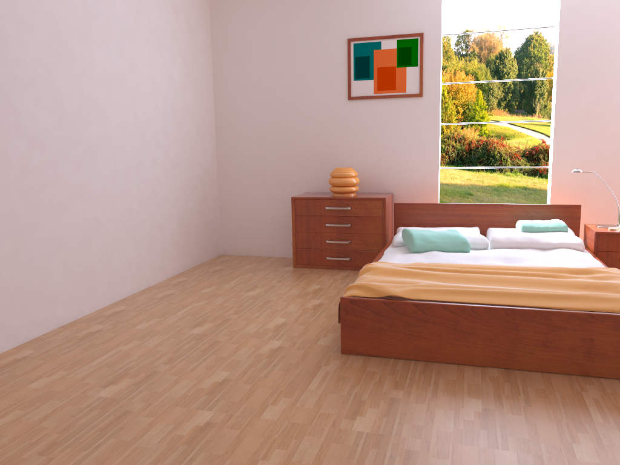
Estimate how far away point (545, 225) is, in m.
3.933
